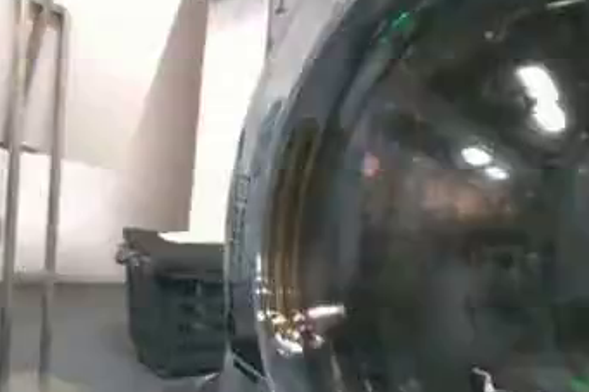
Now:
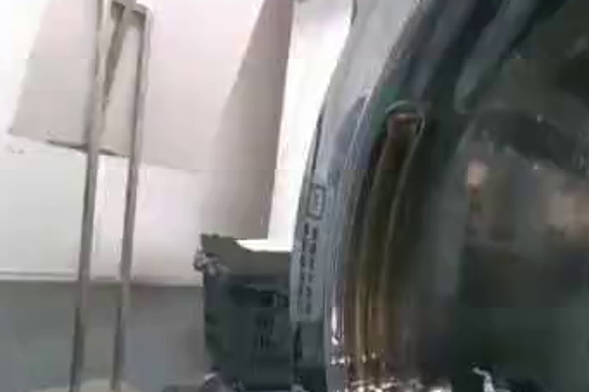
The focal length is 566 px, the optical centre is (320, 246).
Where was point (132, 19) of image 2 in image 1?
[49, 20]
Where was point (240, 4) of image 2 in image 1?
[157, 6]
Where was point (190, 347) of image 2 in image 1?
[116, 341]
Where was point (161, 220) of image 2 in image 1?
[77, 217]
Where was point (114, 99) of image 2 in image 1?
[34, 97]
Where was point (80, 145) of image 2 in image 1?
out of view
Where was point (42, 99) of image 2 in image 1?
out of view
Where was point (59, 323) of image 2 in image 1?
out of view
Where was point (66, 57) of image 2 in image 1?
out of view
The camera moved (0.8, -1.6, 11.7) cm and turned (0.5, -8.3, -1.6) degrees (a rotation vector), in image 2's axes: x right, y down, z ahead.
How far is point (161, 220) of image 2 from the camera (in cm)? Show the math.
Same point in image 1: (77, 217)
Lens distortion: small
Corrected for the turn = (77, 217) rotated by (-0.5, 8.3, 1.6) degrees = (170, 218)
Disparity in x = 170 − 161 = 9 px, too small to triangulate
Estimated depth ≈ 310.2 cm
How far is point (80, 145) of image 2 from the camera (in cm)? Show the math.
Same point in image 1: out of view, so can't triangulate
Estimated depth ≈ 140.0 cm
